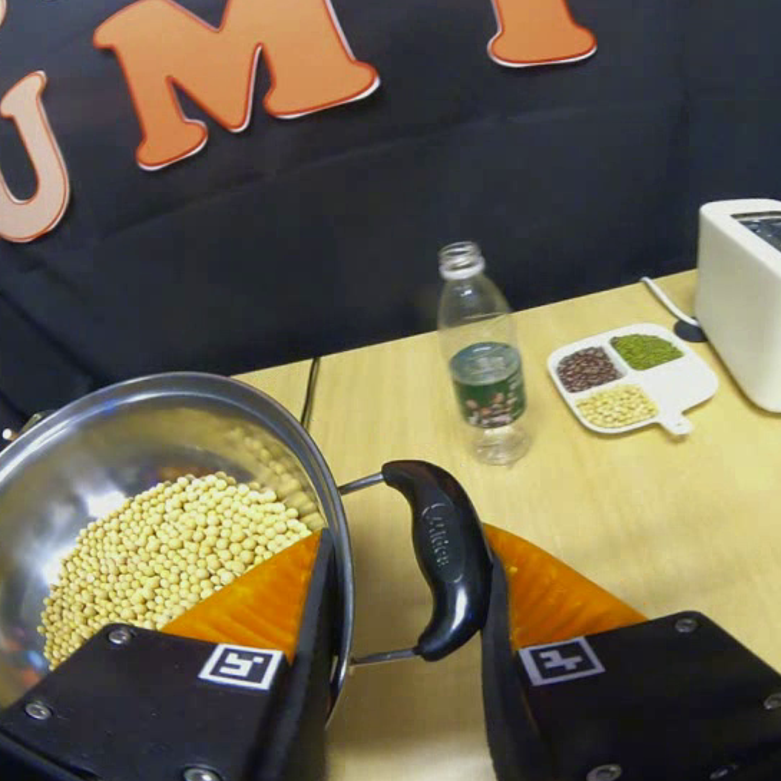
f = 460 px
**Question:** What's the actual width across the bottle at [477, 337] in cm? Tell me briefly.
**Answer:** Looks like 5.8cm.

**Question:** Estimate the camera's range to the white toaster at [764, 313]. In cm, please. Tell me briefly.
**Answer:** Roughly 30.9cm.

